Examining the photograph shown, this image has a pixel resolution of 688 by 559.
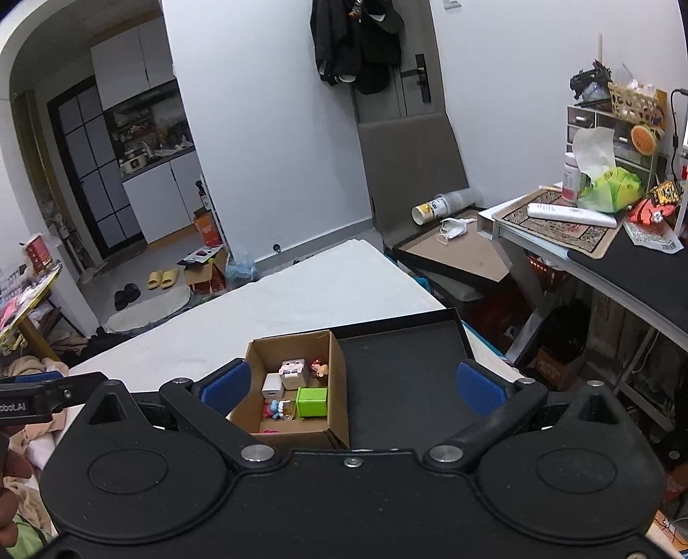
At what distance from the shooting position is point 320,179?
1821 mm

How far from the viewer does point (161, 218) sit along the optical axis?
2519 millimetres

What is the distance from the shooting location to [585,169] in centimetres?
43.6

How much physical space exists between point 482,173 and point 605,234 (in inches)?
29.10

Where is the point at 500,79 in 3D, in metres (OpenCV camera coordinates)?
(0.456, -0.631, 0.773)

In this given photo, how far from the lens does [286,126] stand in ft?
5.18

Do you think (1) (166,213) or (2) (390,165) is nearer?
(2) (390,165)

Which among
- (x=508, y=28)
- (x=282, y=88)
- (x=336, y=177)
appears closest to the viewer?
(x=508, y=28)

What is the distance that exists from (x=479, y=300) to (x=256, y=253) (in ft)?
4.75

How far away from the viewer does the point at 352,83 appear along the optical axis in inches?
51.64

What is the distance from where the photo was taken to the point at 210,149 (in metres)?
1.46

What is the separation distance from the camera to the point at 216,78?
1.28 m

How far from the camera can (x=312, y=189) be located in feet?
6.01

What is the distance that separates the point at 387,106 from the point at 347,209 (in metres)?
0.75

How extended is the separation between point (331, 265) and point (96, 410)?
0.85m

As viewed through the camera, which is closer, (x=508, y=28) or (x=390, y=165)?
(x=508, y=28)

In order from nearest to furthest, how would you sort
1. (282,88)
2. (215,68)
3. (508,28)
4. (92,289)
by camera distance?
(508,28) → (215,68) → (282,88) → (92,289)

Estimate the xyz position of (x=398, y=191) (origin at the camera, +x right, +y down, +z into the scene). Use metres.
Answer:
(0.151, -0.307, 1.041)

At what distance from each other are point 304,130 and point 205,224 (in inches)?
43.09

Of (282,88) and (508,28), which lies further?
(282,88)

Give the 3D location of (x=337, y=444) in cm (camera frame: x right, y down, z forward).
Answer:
(-2.3, 22.7, 41.0)

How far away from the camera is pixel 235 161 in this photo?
1.55 m

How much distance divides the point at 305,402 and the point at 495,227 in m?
0.42
